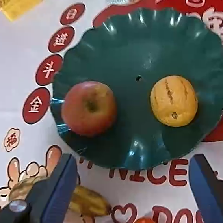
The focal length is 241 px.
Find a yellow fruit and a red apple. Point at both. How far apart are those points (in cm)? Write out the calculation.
Yellow fruit: at (174, 101), depth ≈ 23.9 cm
Red apple: at (88, 109), depth ≈ 26.3 cm
Difference across the image ≈ 9.1 cm
Depth difference = 26.3 − 23.9 = 2.4 cm
Distance = √(difference across the image² + depth difference²) = √(9.1² + 2.4²) = 9.4 cm
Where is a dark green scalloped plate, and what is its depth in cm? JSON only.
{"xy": [131, 37], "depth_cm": 35.4}
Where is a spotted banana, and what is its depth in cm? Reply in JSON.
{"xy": [88, 199], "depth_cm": 23.9}
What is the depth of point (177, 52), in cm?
32.1
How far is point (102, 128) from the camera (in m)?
0.272
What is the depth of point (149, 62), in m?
0.329
